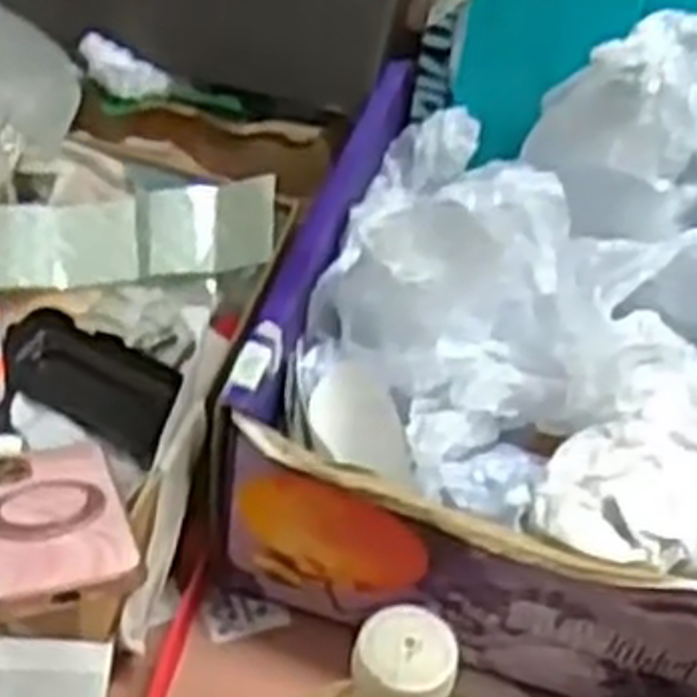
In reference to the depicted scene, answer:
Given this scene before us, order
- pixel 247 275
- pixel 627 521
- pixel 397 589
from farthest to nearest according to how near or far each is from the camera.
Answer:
pixel 247 275 > pixel 397 589 > pixel 627 521

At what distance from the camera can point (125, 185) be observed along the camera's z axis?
0.839m

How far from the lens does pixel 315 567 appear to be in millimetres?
714

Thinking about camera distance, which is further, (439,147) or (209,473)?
(439,147)

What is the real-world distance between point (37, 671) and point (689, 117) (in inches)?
16.28

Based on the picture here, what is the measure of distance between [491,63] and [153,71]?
20.0cm

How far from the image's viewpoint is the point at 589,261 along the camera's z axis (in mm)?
754

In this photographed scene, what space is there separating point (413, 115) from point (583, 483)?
297 millimetres

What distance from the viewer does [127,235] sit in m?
0.831

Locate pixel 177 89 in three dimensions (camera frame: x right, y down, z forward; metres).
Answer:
(-0.106, -0.160, 0.872)

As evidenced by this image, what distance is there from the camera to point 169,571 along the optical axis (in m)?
0.720

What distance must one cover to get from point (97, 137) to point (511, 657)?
407 mm

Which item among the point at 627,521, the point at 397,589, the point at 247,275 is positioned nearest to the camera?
the point at 627,521

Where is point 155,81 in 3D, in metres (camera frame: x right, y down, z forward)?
(-0.117, -0.161, 0.849)

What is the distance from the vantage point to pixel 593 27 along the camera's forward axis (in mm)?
775

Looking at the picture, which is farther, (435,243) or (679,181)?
(679,181)

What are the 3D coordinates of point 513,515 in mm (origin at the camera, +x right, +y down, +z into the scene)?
(76, 78, 652)

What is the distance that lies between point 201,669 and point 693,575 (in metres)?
0.264

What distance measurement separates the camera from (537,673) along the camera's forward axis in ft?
2.377

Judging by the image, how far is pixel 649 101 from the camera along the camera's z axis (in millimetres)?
694

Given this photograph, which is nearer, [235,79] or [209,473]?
[209,473]

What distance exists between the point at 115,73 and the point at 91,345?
16.7 cm

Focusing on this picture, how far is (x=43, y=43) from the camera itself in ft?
2.622
